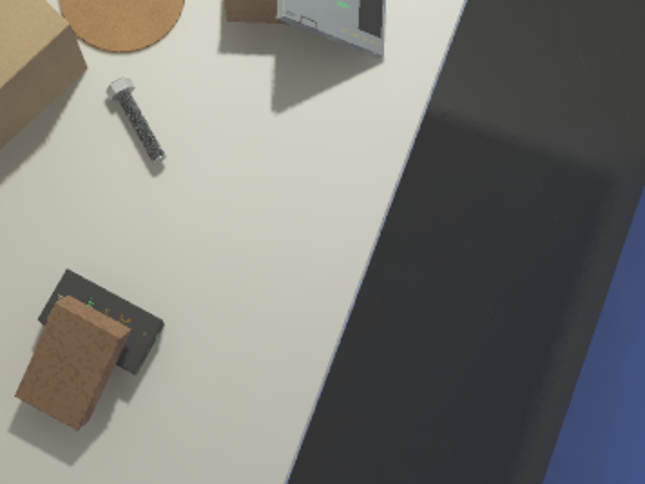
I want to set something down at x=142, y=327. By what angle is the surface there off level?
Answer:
~1°
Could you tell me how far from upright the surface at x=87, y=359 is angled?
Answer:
~64°
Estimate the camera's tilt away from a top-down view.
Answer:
~13°
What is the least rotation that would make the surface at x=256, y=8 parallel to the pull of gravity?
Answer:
~0°
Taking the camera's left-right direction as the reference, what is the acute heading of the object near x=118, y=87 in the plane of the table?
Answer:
~61°
